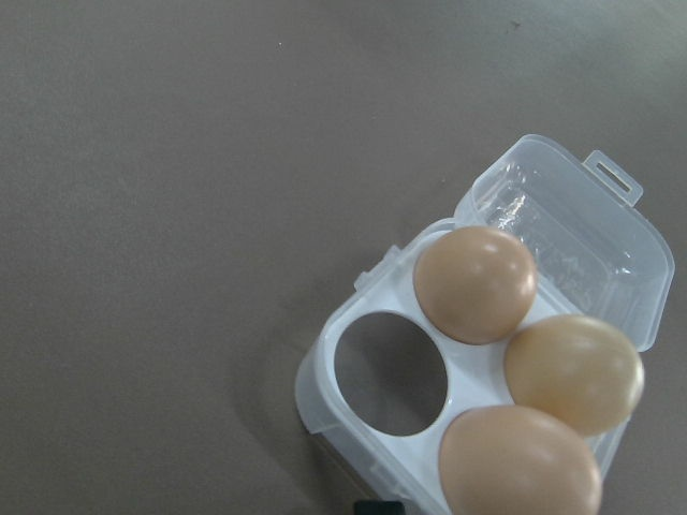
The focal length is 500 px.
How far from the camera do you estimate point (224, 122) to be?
235 mm

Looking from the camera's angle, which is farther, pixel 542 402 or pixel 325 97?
pixel 325 97

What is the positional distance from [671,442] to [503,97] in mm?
222

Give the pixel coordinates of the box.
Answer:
(354, 414)

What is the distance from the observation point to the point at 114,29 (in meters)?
0.240

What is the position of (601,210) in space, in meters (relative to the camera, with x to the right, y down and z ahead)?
(0.139, -0.027, 0.270)

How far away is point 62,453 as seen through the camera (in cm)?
15.0

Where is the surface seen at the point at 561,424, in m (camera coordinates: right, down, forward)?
(0.067, 0.050, 0.152)

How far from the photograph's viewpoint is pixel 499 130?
310mm

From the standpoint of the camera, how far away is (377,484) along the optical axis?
0.166m

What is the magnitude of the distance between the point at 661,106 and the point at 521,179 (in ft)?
0.714

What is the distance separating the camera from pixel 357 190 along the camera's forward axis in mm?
244

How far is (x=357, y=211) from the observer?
9.35 inches

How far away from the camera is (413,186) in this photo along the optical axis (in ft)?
0.851

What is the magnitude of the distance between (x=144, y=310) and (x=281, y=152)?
0.100m

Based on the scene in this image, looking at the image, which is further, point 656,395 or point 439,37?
point 439,37

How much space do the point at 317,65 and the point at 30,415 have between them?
0.217m

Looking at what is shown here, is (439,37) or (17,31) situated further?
(439,37)
